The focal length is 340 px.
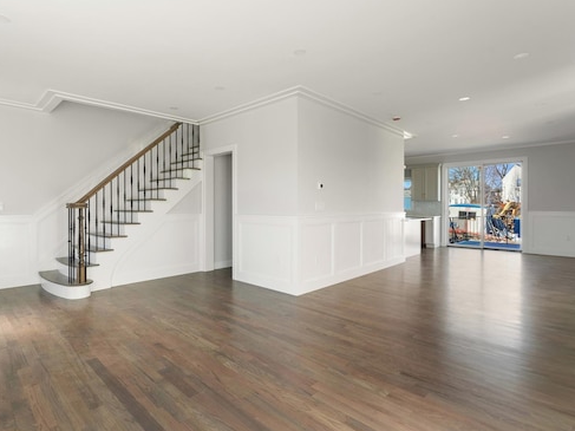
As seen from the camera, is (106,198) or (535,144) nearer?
(106,198)

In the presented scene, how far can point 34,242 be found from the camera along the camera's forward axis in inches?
192

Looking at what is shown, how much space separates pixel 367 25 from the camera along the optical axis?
2884 mm

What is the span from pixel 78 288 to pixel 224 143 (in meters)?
2.99

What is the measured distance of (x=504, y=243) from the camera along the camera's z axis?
959 cm

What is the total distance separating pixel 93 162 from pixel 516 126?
785 centimetres

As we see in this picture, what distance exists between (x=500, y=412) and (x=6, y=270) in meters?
5.87

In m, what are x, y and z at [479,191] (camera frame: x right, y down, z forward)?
(5.13, -0.65, 9.67)

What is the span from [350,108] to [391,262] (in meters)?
3.16

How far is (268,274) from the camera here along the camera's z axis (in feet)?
16.2

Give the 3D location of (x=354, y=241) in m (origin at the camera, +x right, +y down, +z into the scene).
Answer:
(1.09, 0.43, 5.77)

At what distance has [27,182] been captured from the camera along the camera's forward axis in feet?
15.8

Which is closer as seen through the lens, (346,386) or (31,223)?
(346,386)

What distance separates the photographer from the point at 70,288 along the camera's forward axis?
413 centimetres

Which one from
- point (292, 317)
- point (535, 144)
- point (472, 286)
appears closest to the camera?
point (292, 317)

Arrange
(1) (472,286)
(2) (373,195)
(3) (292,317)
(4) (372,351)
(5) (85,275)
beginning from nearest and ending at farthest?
(4) (372,351) → (3) (292,317) → (5) (85,275) → (1) (472,286) → (2) (373,195)

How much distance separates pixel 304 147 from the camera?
15.2ft

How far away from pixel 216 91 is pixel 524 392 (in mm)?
4178

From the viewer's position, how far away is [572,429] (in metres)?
1.99

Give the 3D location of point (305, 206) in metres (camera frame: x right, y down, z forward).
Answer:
(0.22, -0.13, 4.69)

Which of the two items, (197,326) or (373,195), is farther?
(373,195)

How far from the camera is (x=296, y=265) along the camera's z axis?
4.60 m

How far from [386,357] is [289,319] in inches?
44.5
